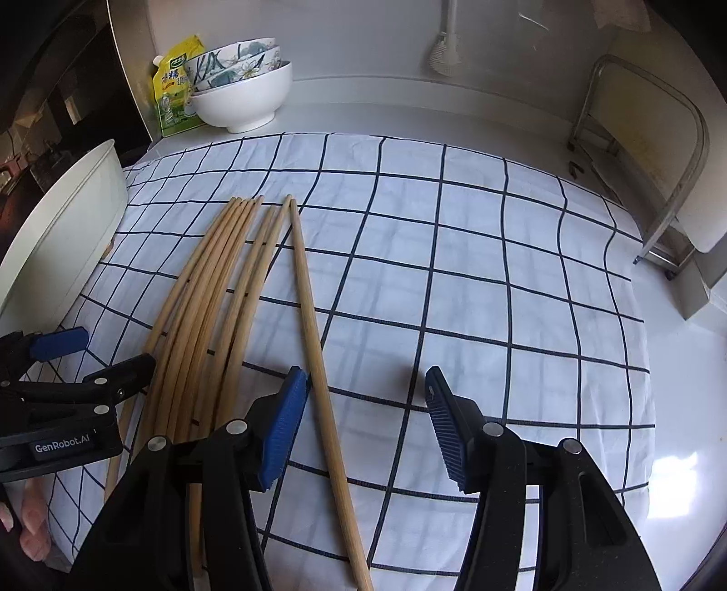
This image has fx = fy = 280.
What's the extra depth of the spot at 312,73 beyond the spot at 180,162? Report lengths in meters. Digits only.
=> 0.050
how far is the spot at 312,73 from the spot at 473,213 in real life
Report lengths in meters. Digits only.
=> 0.318
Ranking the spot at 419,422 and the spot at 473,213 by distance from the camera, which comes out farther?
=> spot at 473,213
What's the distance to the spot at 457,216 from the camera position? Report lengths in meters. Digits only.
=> 0.176
